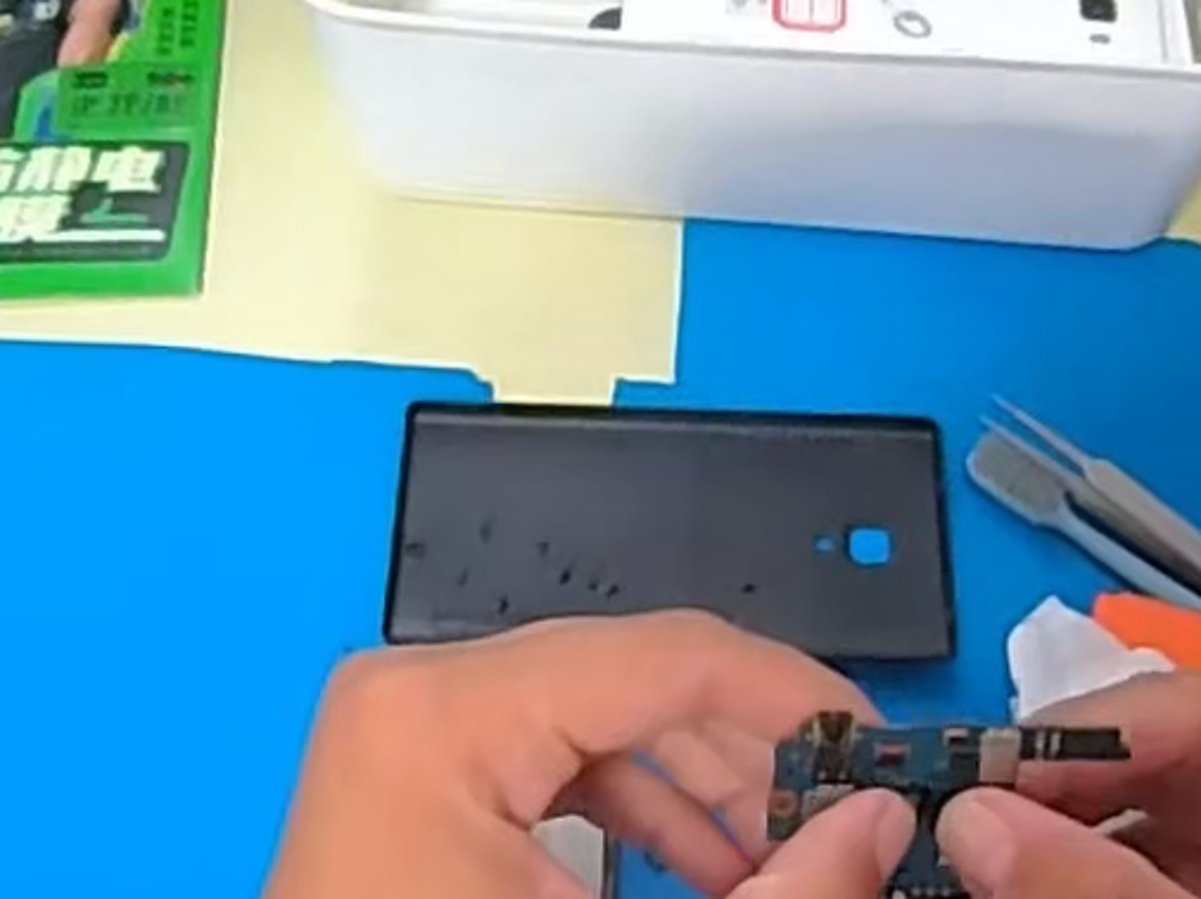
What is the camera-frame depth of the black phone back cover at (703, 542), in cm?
39.4
